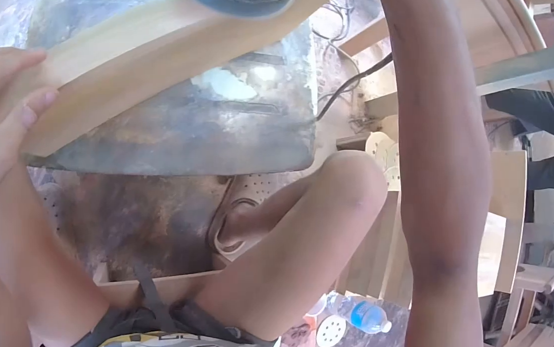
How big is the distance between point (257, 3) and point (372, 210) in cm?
27.3

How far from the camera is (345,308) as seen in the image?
2.870 ft

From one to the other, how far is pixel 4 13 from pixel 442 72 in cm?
95.8

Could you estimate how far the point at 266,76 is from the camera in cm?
45.9

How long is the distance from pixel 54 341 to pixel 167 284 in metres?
0.243

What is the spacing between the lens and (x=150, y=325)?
0.388 m

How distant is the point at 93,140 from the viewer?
1.140ft

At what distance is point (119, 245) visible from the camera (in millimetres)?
659

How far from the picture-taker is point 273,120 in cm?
46.2

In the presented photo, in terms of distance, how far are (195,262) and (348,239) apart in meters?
0.483

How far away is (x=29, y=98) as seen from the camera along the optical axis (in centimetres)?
14.7

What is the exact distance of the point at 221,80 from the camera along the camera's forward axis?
0.428 m

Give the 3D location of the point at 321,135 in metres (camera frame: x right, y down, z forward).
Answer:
(0.136, -0.115, 0.922)

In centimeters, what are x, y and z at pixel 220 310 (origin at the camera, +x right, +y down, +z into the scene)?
(-8.2, 21.0, 43.7)

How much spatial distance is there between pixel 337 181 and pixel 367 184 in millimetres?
39

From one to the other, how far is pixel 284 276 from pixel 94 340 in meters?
0.289

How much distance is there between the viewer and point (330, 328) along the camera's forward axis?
2.967 ft

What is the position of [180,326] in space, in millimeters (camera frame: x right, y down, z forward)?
(-140, 234, 413)
